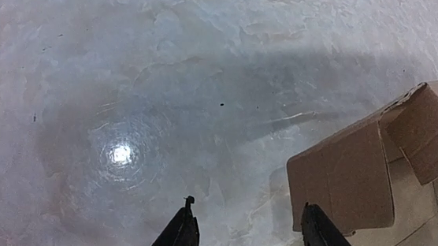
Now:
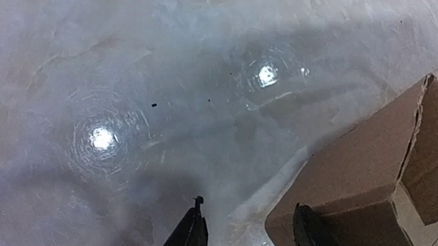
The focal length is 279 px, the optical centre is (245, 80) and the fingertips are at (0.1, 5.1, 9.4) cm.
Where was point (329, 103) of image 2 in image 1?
[337, 122]
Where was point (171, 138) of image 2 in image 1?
[230, 127]
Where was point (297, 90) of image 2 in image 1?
[316, 110]
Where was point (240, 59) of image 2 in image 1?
[280, 84]
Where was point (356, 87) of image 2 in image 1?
[359, 114]
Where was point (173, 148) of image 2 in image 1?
[231, 134]
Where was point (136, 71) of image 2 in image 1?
[212, 81]
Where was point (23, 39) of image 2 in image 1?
[132, 46]
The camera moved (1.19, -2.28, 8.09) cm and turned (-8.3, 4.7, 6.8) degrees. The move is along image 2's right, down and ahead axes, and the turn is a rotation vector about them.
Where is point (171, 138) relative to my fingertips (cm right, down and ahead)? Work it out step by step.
Same point in image 1: (230, 127)
Lens distortion: small
Corrected for the turn = (230, 127) rotated by (8.3, -4.7, -6.8) degrees = (211, 89)
Disparity in y = 89 − 138 = -49 px
Pixels from centre = 89 − 80 = 9 px
Depth = (focal length × move down − pixels from centre × move ahead) / disparity = (279 × (-2.28) − 9 × 8.09) / (-49) = (-636.12 − 72.81) / (-49) = -708.93 / (-49) = 14.5 cm
Right of the camera ≈ -4.0 cm
Down from the camera ≈ 3.1 cm
From the fingertips = (right, down, depth) − fingertips = (-4.0, 3.1, 14.5) − (0.1, 5.1, 9.4) = (-4.1, -2.0, 5.1) cm
Between the fingers? no
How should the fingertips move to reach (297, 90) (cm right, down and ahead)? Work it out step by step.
Same point in image 1: (316, 110)
Lens distortion: small
Corrected for the turn = (316, 110) rotated by (8.3, -4.7, -6.8) degrees = (293, 62)
Disparity in y = 62 − 90 = -28 px
Pixels from centre = 62 − 80 = -18 px
Depth = (focal length × move down − pixels from centre × move ahead) / disparity = (279 × (-2.28) − (-18) × 8.09) / (-28) = (-636.12 − (-145.62)) / (-28) = -490.5 / (-28) = 17.5 cm
Right of the camera = (x − centre x) × depth / focal length = (297 − 245) × 17.5 / 279 = 3.3 cm
Down from the camera = (y − centre y) × depth / focal length = (90 − 80) × 17.5 / 279 = 0.6 cm
From the fingertips = (right, down, depth) − fingertips = (3.3, 0.6, 17.5) − (0.1, 5.1, 9.4) = (3.2, -4.5, 8.1) cm
Between the fingers? no
